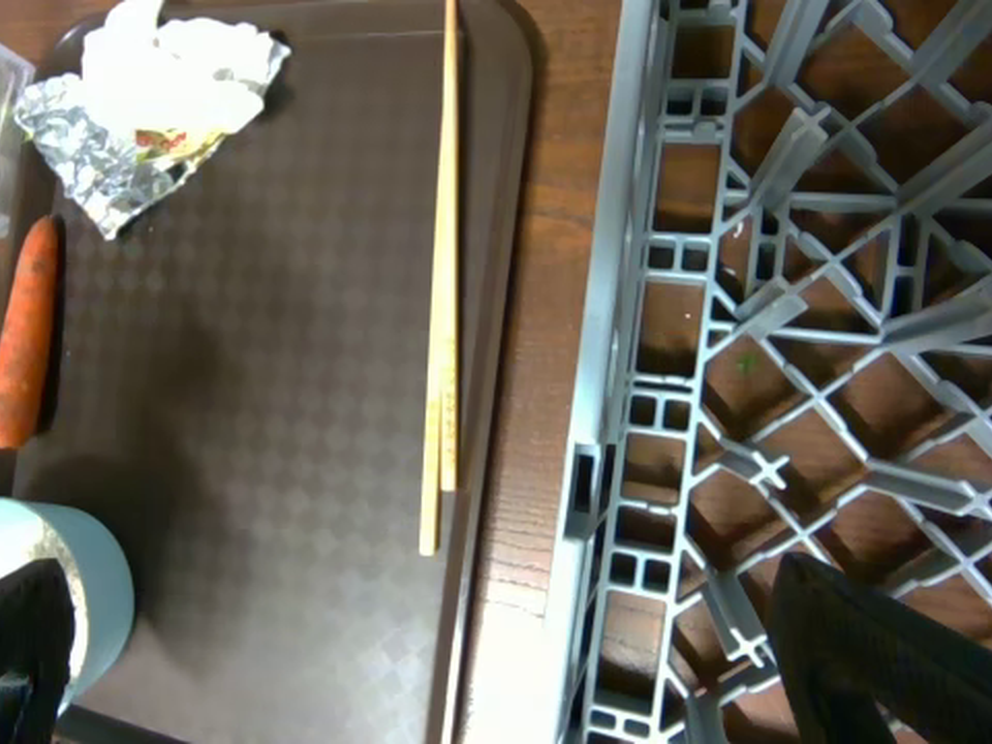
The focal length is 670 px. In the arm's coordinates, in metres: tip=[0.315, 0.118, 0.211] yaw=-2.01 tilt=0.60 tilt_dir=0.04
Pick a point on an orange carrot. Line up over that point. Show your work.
Orange carrot: pixel (13, 391)
Where the gripper would land: (574, 490)
Error right in the image ≈ -0.304 m
Error up in the image ≈ 0.047 m
Image right, in the arm's axes = (cos(yaw), sin(yaw)) = (cos(-2.01), sin(-2.01)) = (-0.425, -0.905)
Image up, in the arm's axes = (-sin(yaw), cos(yaw)) = (0.905, -0.425)
Move = error right * image right + error up * image up = -0.304 * (-0.425, -0.905) + 0.047 * (0.905, -0.425) = (0.172, 0.255) m
New position = tip + move = (0.315, 0.118) + (0.172, 0.255) = (0.487, 0.373) m
Length of the move = sqrt(0.172^2 + 0.255^2) = 0.308 m
Lined up to begin with (within 0.02 m)? 0.308 >= 0.02, so no
